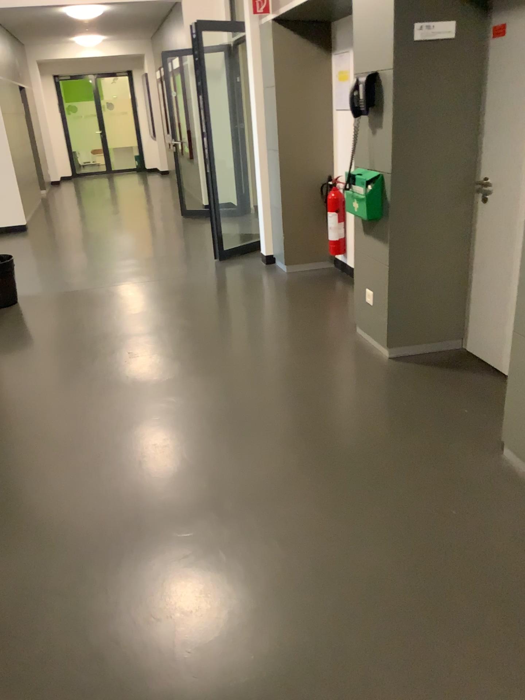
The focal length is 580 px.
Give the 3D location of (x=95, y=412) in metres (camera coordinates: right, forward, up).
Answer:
(-0.90, 3.13, -0.38)

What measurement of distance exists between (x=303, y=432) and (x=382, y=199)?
137 centimetres

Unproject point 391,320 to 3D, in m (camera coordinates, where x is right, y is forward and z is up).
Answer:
(0.76, 3.41, 0.13)

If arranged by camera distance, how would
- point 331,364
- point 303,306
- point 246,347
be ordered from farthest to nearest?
point 303,306 → point 246,347 → point 331,364

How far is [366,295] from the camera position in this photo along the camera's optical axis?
368 cm

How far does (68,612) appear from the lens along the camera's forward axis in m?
1.88

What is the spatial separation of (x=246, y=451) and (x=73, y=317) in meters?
2.49

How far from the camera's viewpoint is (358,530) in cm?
214

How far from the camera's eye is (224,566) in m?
2.02

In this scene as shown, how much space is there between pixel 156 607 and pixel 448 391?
75.1 inches

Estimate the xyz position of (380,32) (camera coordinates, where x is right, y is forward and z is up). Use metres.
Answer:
(0.62, 3.05, 1.63)

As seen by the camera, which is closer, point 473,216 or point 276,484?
point 276,484

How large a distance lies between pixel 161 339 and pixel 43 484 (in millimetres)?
1654

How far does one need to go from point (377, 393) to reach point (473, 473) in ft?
2.59

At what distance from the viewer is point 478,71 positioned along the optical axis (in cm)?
296

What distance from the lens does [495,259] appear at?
3125 millimetres

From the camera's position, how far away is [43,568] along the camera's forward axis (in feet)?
6.78

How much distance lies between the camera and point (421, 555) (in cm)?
200

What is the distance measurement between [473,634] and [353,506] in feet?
2.18

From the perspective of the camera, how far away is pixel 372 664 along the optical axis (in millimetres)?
1637

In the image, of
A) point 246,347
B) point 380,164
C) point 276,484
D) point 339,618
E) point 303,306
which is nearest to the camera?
point 339,618

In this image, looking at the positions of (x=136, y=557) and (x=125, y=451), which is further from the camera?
(x=125, y=451)

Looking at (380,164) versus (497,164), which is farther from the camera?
(380,164)
